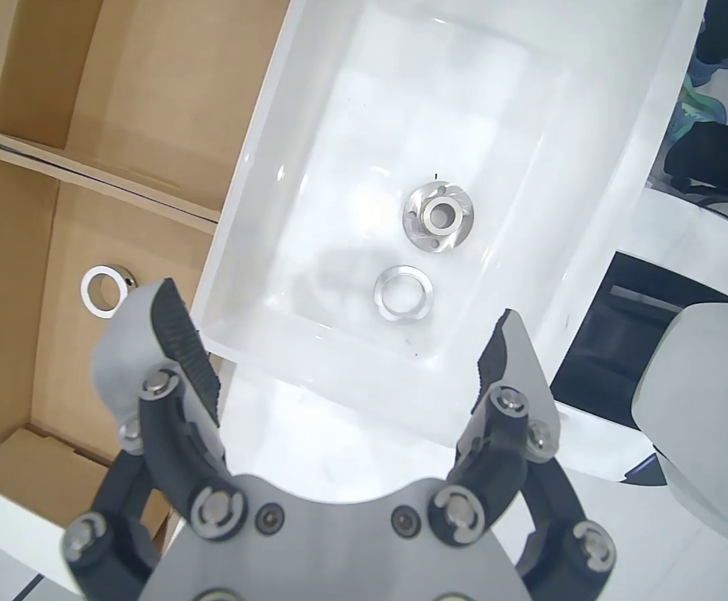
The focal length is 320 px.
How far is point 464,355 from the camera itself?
11.41 inches

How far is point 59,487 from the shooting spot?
27.9 cm

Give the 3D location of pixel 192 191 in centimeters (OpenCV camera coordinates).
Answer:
(-15.2, -9.7, 26.8)

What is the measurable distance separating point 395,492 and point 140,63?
36.9 centimetres

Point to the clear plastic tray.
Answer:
[269,127]

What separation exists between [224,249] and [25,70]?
0.243 m

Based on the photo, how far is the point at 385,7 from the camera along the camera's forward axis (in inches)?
9.63

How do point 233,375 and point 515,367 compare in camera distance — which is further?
point 233,375

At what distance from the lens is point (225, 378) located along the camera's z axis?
300 millimetres

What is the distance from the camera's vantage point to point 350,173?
0.874ft

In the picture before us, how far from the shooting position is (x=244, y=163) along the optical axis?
0.580 feet

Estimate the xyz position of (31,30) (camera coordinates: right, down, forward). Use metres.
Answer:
(-0.260, -0.213, 0.200)

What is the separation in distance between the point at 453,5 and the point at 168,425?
0.337 m

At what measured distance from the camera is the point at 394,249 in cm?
27.6

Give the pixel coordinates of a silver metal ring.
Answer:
(402, 295)

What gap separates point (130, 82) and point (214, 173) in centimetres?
11.3

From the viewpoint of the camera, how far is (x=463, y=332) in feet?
0.943

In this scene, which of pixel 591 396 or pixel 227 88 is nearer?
pixel 227 88
